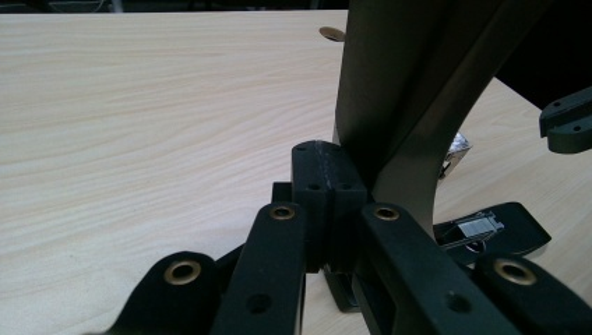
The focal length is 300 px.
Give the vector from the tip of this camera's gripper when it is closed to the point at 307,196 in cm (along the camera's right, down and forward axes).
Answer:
(-0.6, 0.1, -2.7)

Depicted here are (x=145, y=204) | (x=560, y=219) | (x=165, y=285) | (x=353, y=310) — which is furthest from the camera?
(x=560, y=219)

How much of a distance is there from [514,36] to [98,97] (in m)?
0.33

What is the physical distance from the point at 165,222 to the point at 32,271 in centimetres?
8.0

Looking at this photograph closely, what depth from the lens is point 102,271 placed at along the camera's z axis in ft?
0.64

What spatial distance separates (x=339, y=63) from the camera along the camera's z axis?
0.44m

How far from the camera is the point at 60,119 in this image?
264 millimetres

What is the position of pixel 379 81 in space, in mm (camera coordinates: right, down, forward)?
(23, -24, 85)

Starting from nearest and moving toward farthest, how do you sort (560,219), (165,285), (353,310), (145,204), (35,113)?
1. (165,285)
2. (353,310)
3. (145,204)
4. (35,113)
5. (560,219)

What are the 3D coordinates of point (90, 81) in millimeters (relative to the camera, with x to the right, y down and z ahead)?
(-206, -86, 300)

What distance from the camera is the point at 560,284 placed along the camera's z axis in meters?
0.06

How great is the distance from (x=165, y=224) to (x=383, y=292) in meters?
0.19

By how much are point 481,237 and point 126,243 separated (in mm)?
267

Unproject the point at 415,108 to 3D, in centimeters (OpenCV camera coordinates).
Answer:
(3.0, -1.5, 7.7)

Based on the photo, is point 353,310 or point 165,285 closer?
point 165,285

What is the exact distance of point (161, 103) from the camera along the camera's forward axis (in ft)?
1.00

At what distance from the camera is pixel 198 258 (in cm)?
6.4

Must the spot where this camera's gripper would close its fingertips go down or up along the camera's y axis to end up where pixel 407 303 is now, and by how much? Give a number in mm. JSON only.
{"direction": "down", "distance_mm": 17}

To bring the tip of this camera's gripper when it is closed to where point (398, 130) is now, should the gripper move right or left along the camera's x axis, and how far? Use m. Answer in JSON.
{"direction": "right", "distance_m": 0.018}

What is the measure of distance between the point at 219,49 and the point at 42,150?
9.05 inches

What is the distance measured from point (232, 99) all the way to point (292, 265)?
11.71 inches

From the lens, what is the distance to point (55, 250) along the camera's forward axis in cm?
19.7

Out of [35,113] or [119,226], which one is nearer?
[119,226]

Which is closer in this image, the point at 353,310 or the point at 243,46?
the point at 353,310

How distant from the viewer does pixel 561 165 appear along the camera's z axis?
1.317ft

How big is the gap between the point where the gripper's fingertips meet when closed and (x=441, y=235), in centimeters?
15.5

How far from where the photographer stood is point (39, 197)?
21.6cm
